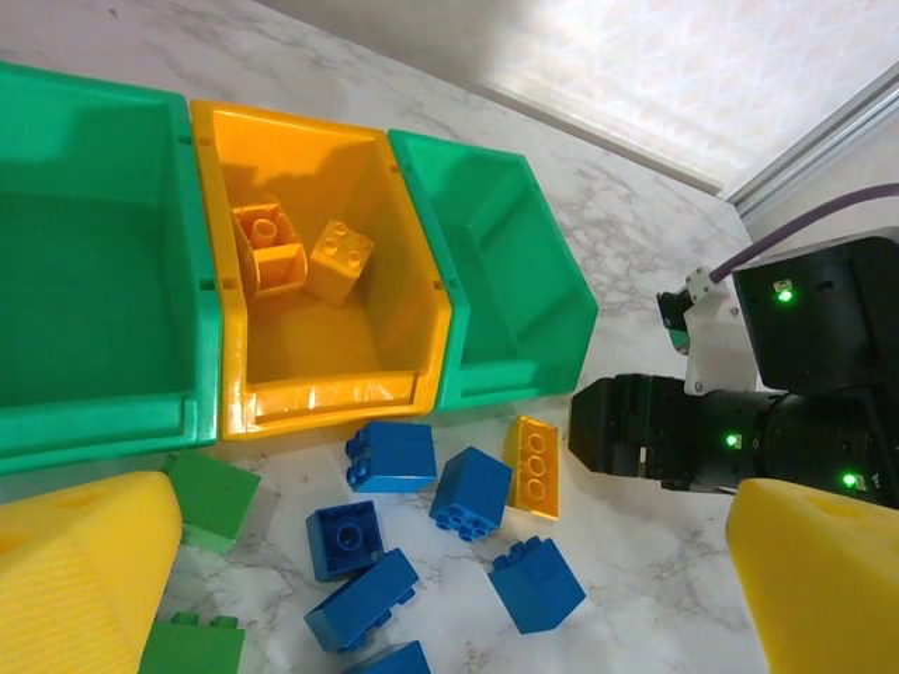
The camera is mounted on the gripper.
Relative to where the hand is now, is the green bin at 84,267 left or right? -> left
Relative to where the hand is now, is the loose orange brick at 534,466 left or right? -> right
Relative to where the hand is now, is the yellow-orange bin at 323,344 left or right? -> left
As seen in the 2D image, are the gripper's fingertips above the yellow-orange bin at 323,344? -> no
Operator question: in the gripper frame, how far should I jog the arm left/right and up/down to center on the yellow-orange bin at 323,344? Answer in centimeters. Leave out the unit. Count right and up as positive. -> [-8.3, -10.4]
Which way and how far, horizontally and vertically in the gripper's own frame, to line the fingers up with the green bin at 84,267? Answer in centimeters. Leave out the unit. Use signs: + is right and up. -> [-20.4, -4.3]
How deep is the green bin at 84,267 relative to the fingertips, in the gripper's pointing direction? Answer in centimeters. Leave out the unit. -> 20.6
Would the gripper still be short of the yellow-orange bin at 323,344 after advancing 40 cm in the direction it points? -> no
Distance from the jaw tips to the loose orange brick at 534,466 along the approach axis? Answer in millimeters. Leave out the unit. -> 206
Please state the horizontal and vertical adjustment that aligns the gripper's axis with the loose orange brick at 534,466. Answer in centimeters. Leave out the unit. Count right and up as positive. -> [5.3, -18.2]
